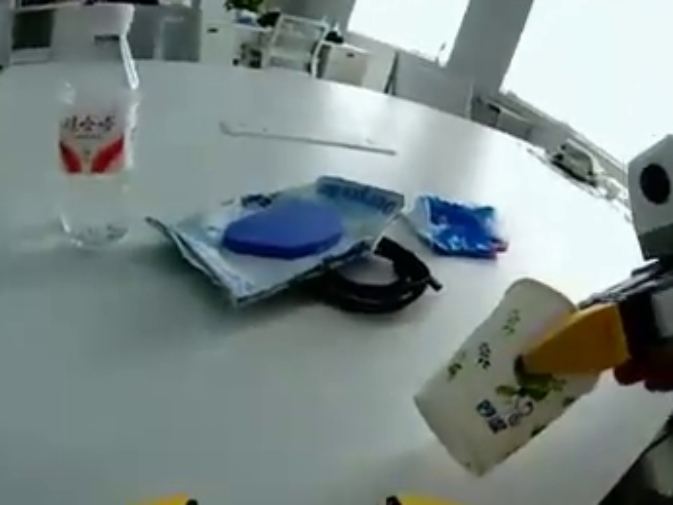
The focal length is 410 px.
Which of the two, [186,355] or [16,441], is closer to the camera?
[16,441]

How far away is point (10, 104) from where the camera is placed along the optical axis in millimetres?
485

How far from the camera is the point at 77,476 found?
134 mm

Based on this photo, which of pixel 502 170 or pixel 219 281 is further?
pixel 502 170

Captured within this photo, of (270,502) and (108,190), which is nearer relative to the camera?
(270,502)

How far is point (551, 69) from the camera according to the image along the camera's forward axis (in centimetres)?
244.9

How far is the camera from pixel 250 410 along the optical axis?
19.8cm

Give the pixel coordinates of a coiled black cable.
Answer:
(383,273)

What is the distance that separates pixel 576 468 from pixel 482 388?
0.16 meters

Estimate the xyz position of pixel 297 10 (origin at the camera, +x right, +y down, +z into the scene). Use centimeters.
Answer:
(-42.5, -328.7, 485.3)

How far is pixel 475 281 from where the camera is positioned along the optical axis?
395 millimetres

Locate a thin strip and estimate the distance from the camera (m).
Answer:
(313, 141), 0.603 m

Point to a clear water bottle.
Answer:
[96, 149]

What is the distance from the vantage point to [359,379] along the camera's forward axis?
0.24 m

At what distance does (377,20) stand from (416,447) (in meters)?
4.50

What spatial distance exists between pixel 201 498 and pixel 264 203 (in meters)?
0.27

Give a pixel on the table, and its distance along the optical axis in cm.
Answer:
(8,424), 13.8 cm

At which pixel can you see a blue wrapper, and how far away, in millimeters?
(457,223), 473 millimeters

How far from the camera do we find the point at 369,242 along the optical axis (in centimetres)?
31.8

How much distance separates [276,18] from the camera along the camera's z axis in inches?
119.63

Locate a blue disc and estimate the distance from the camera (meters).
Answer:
(276, 227), 0.326 meters

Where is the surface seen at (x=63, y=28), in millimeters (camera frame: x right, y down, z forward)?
(-678, -633, 791)

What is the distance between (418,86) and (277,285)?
1.59 m
